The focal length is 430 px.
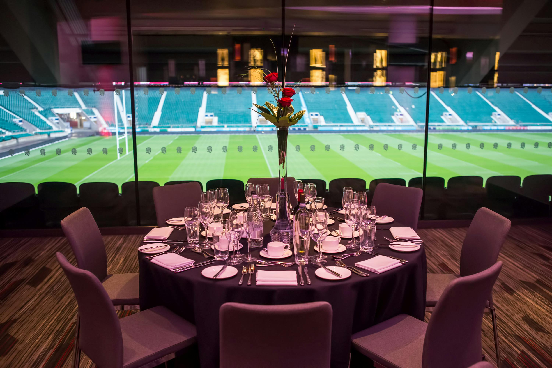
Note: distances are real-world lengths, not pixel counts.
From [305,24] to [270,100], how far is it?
42.0 inches

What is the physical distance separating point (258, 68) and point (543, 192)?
442 cm

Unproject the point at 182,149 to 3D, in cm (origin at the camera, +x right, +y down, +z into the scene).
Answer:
(-128, -47, 585)

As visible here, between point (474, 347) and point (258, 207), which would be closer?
point (474, 347)

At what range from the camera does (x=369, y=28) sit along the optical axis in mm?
5586

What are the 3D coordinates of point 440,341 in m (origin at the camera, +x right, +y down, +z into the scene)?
(0.72, 0.69, 1.88)

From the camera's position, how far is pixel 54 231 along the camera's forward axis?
5.52 metres

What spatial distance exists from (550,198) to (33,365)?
6524mm

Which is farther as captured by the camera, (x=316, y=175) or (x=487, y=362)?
(x=316, y=175)

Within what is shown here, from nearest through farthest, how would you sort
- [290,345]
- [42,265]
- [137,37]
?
1. [290,345]
2. [42,265]
3. [137,37]

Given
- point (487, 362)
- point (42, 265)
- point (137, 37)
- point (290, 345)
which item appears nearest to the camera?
point (487, 362)

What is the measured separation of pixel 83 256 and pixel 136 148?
10.1ft

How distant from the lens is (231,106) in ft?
19.2

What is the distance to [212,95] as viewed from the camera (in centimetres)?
575

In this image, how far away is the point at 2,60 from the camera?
5.21m

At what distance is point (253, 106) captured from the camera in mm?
5984

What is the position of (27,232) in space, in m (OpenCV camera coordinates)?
(-3.19, 0.62, 5.50)

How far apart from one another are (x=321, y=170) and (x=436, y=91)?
6.13 feet

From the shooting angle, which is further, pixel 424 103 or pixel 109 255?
pixel 424 103

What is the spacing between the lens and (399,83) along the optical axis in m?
5.76

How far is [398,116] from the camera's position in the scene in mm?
5957

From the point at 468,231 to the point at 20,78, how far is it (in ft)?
17.5

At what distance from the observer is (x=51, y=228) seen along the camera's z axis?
18.2ft
